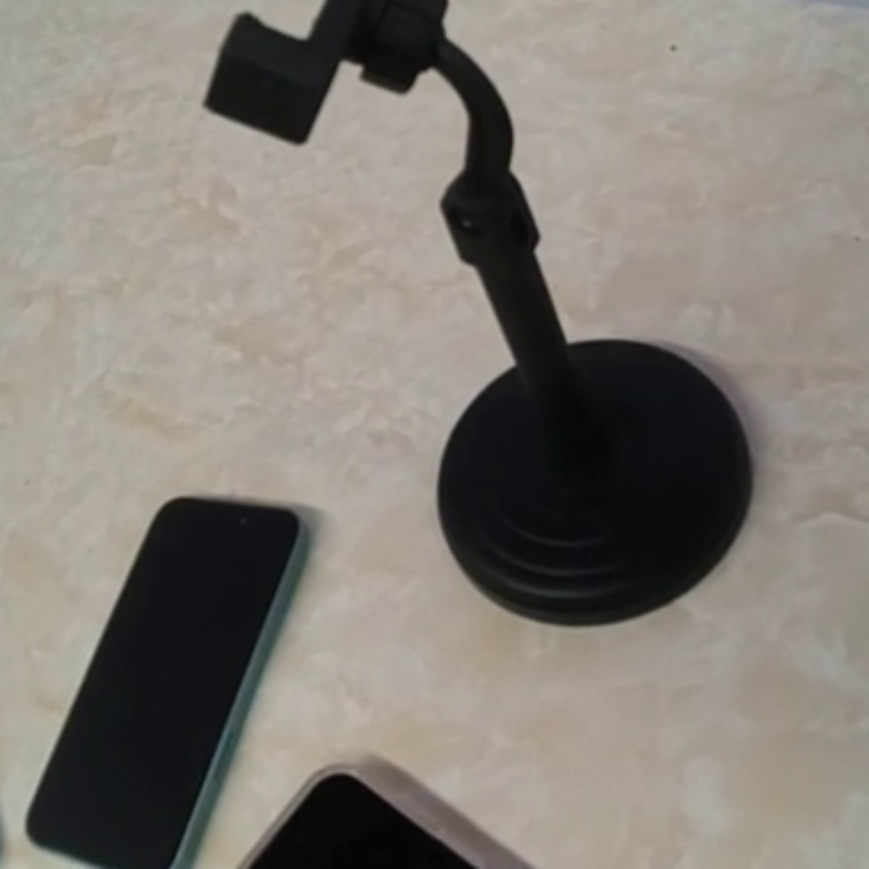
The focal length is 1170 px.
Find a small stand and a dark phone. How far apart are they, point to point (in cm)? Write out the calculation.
Small stand: at (595, 469), depth ≈ 40.0 cm
Dark phone: at (122, 801), depth ≈ 38.7 cm
Difference in the image plane ≈ 20.2 cm
Depth difference = 40.0 − 38.7 = 1.3 cm
Distance = √(difference in the image plane² + depth difference²) = √(20.2² + 1.3²) = 20.2 cm
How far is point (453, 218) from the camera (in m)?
0.304
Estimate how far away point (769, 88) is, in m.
0.512
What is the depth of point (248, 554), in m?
0.433
